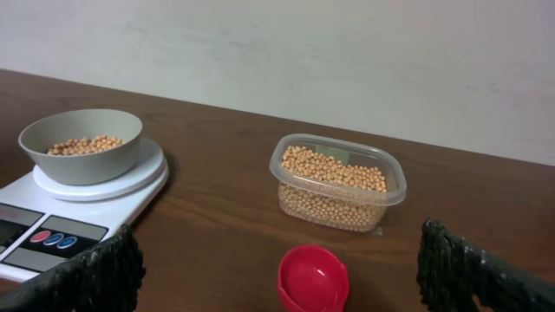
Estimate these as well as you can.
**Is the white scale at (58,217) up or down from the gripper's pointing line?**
The gripper should go down.

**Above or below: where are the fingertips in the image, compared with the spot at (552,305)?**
The fingertips appear above the spot at (552,305) in the image.

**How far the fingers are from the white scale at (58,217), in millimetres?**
299 millimeters in a straight line.

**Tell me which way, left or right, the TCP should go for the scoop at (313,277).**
Looks like right.

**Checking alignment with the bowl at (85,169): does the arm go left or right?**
Left for the bowl at (85,169).

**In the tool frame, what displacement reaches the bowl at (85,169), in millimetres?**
Move the gripper 198 millimeters to the left, 64 millimeters down and 185 millimeters forward.

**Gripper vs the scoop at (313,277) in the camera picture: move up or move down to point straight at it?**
Down, in its own frame.

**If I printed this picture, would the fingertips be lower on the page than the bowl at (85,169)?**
Yes.

